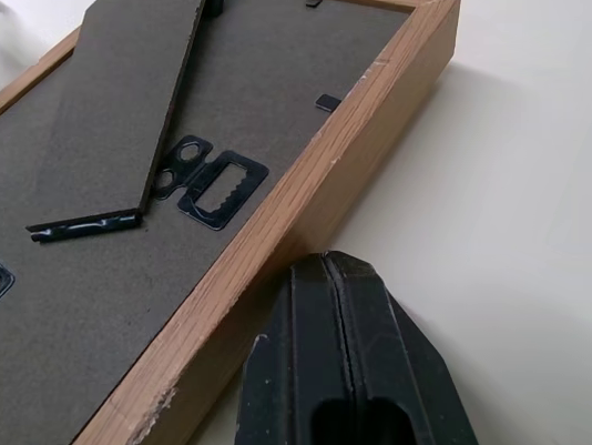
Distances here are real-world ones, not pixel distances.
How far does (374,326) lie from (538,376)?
0.151 feet

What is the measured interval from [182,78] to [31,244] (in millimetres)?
63

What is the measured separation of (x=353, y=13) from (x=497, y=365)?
10.4 centimetres

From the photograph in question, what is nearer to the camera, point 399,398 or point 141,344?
point 399,398

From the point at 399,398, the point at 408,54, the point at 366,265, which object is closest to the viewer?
the point at 399,398

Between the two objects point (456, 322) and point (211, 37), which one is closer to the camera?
point (456, 322)

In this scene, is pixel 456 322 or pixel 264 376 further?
pixel 456 322

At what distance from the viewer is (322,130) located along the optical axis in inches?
4.14

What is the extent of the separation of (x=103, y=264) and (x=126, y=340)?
0.074ft

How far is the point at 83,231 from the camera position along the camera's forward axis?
0.351ft

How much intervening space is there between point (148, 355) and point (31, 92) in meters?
0.132

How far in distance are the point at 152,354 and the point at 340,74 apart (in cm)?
8.4

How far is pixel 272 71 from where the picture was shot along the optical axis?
0.413 ft

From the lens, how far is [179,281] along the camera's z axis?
0.303 ft

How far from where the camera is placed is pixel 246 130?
0.380 ft

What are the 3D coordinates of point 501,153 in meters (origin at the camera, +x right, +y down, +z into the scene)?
(0.056, -0.019, 0.121)

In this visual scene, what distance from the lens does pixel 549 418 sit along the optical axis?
0.277ft

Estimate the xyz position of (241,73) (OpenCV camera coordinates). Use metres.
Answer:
(-0.016, -0.044, 0.129)

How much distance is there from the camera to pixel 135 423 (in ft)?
0.244

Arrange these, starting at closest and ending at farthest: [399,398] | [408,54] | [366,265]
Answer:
[399,398] → [366,265] → [408,54]

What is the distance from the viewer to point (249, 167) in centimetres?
10.7

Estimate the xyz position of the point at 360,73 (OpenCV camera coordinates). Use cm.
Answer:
(1.7, -3.9, 11.6)

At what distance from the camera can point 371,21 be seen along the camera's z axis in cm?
12.7
